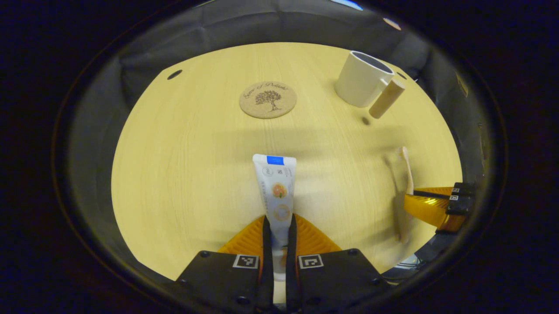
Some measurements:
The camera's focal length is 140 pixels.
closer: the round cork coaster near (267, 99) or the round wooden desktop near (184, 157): the round wooden desktop
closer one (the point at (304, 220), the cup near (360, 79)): the point at (304, 220)
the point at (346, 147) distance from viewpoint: 188 mm
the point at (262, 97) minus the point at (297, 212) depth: 51 mm
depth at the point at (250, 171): 175 mm
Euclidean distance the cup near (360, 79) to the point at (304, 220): 242 mm
